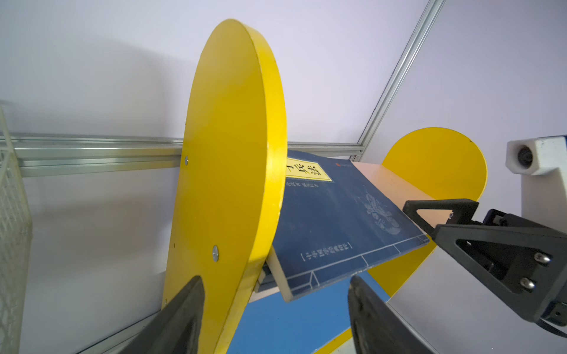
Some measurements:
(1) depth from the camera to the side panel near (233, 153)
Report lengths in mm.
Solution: Roughly 122 mm
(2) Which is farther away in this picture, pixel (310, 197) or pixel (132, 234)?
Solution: Pixel (132, 234)
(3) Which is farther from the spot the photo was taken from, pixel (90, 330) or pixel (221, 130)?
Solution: Pixel (90, 330)
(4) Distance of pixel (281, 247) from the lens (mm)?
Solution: Roughly 116 mm
